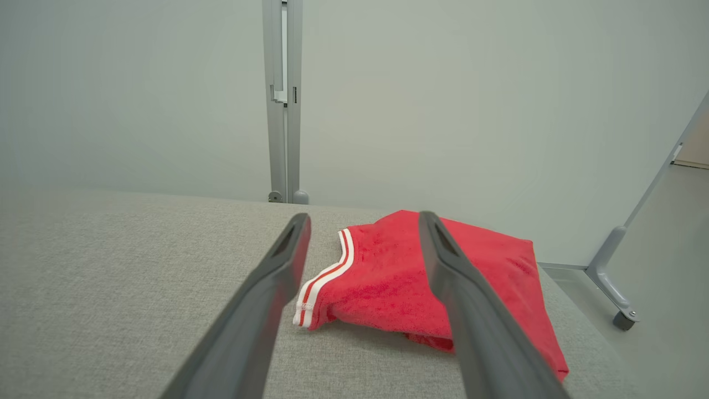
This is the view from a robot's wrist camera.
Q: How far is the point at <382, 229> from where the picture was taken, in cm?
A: The depth is 31.1 cm.
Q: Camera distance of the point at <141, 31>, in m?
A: Roughly 0.551 m.
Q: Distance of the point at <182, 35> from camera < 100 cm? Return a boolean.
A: true
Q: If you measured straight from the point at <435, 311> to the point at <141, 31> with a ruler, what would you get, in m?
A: Just about 0.749 m.
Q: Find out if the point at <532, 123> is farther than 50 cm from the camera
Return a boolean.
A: true
